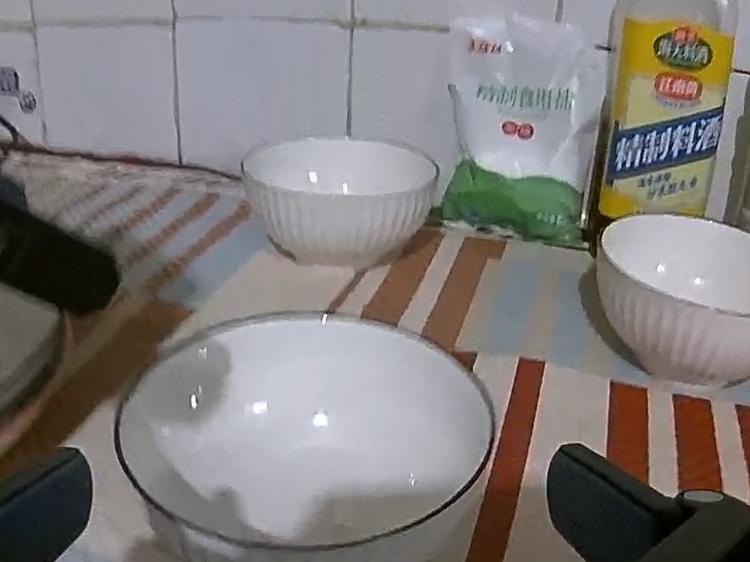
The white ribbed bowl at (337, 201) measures 0.106 m across.
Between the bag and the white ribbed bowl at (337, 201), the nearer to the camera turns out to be the white ribbed bowl.
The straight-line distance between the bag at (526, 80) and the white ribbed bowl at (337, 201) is 0.180 m.
